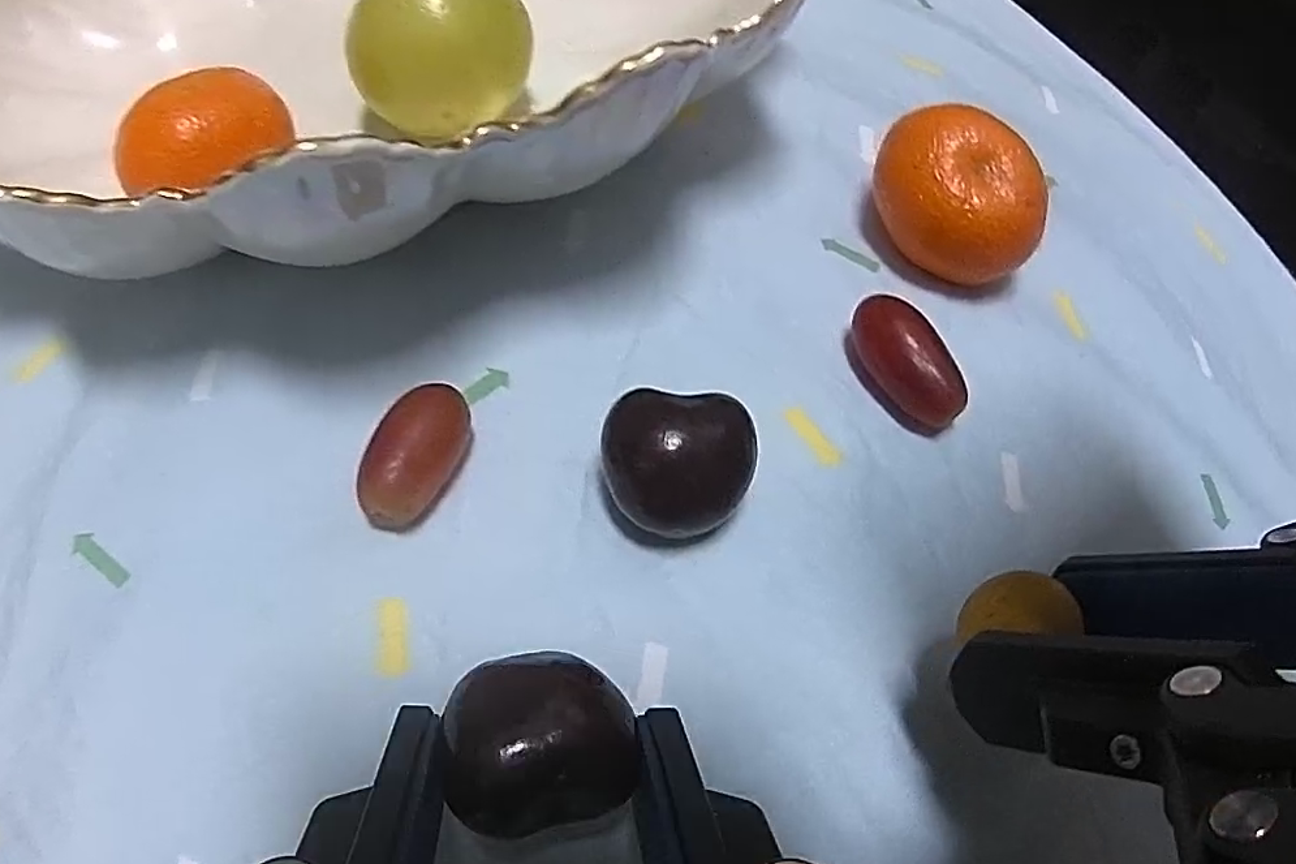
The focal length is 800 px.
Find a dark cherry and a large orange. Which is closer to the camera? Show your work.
Dark cherry: pixel (539, 742), depth ≈ 10.6 cm
Large orange: pixel (959, 194), depth ≈ 16.0 cm
Depths: 10.6 < 16.0
Answer: dark cherry
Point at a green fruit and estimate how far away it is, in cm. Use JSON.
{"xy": [439, 50], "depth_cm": 16.5}
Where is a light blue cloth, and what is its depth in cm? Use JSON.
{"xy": [26, 558], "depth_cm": 15.4}
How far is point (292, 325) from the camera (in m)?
0.180
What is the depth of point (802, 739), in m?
0.139
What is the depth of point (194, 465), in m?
0.164
